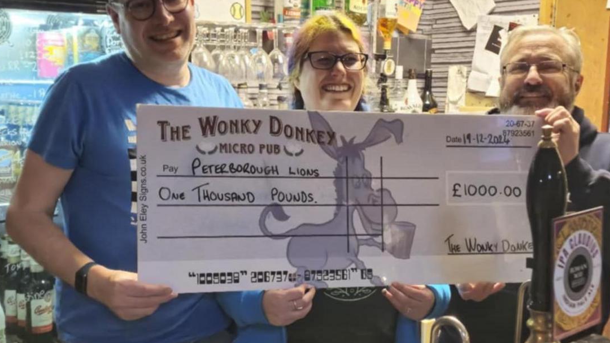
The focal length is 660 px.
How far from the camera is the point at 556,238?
0.93 metres

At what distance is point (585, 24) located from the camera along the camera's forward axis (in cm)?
340

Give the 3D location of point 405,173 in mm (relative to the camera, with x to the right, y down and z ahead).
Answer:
(197, 4, 1285)

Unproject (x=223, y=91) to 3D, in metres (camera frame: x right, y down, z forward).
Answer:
(-0.22, -0.22, 1.83)

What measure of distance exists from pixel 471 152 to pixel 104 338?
0.97 m

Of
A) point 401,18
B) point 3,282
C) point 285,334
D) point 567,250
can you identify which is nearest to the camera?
point 567,250

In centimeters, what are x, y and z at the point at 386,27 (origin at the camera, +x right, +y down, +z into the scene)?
(46, -80, 367)

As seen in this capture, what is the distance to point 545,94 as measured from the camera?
69.4 inches

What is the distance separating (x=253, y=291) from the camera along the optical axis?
1.50 meters

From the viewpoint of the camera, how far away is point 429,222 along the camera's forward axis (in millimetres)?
1294

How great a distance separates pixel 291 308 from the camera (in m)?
1.47

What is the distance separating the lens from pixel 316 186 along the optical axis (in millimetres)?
1275

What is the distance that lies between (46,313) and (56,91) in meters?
1.26

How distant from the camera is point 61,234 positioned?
155 centimetres

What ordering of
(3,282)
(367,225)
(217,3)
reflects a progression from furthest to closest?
(217,3), (3,282), (367,225)

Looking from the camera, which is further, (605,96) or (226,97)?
(605,96)

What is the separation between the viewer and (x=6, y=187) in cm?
245

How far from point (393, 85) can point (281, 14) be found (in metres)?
0.74

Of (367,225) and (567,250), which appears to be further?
(367,225)

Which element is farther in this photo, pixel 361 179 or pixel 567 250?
pixel 361 179

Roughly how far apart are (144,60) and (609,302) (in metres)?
1.30

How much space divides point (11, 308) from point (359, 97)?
5.41 ft

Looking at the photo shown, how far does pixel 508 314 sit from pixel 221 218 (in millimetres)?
802
